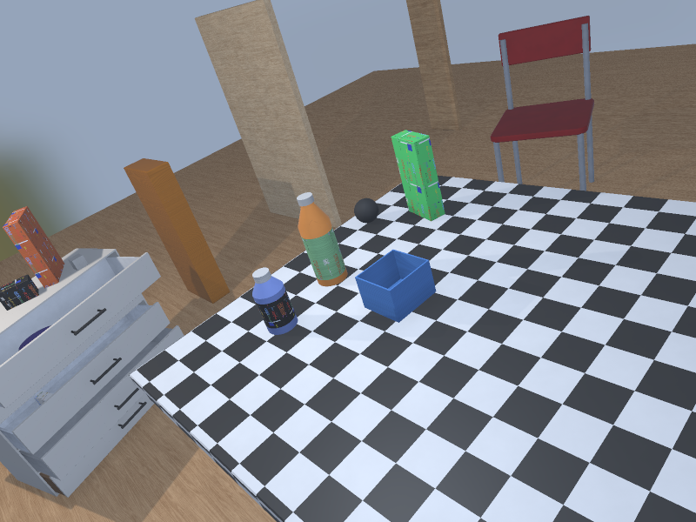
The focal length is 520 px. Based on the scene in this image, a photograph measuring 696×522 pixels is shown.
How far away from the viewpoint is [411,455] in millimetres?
632

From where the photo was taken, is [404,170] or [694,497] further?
[404,170]

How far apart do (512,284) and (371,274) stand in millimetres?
237

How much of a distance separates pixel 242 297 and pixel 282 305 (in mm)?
197

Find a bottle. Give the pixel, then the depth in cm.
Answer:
(273, 303), 88.7 cm

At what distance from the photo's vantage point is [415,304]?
87.2 cm

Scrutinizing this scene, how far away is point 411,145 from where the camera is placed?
104.2 cm

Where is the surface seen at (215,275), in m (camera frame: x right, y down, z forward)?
(-0.720, 0.078, 2.812)

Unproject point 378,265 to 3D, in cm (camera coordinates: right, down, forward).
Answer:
(5.3, 0.8, 91.3)

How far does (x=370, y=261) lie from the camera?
104.8 cm

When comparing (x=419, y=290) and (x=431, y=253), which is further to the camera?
(x=431, y=253)

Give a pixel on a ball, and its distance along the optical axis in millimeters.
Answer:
(366, 210), 1160 millimeters

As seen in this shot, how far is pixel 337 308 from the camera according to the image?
940mm

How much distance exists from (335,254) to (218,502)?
1165 mm

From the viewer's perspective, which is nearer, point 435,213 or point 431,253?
point 431,253

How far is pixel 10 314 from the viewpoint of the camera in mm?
1870

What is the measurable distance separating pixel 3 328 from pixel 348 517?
5.552 feet

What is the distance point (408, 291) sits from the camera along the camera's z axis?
853 millimetres

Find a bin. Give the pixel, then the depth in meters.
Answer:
(404, 291), 0.846 meters

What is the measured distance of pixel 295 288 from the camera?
1.040 metres
